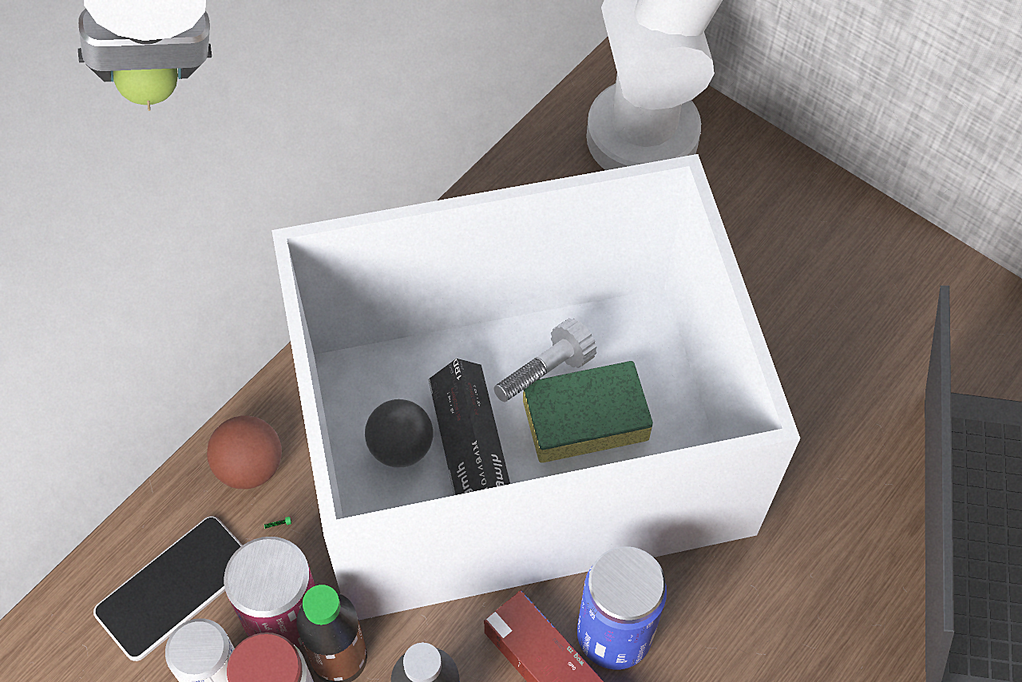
Find the depth of the sponge at [587, 411]. Tell me briefly.
Answer: Roughly 1.37 meters.
Please report the distance between the lens and the ball at [244, 452]. Tell me briefly.
Answer: The camera is 1.31 meters from the ball at [244, 452].
How distant is the sponge at [587, 411] from the point at [505, 410]? Tell me briefly.
Answer: Straight line: 0.09 meters.
For this photo, is the can at [199, 652] or the point at [690, 33] closer to the camera? Tell me briefly.
Answer: The can at [199, 652] is nearer.
